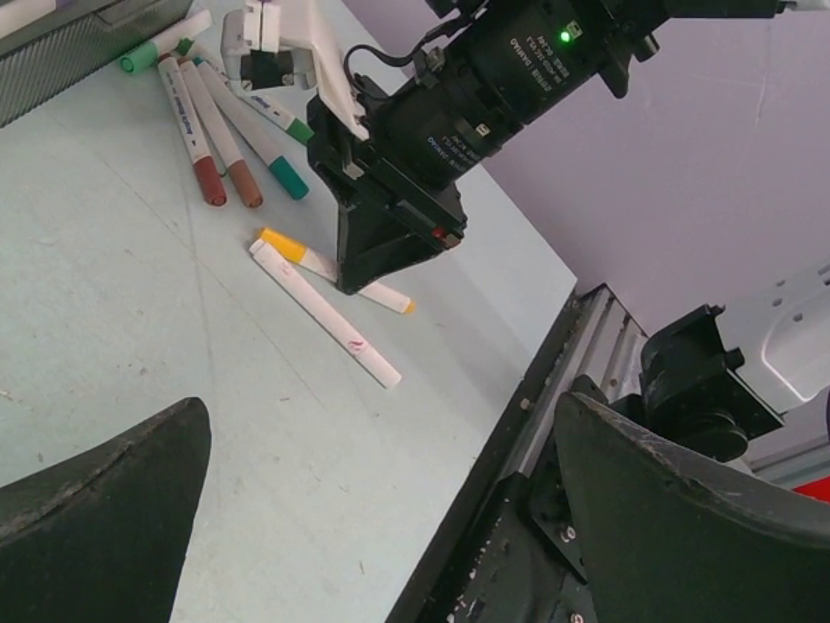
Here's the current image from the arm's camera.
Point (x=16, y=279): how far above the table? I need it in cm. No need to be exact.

0 cm

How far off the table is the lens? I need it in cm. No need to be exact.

25 cm

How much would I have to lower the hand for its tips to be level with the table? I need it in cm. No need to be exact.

15 cm

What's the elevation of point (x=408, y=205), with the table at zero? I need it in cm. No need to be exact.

10 cm

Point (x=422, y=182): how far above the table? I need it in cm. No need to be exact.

11 cm

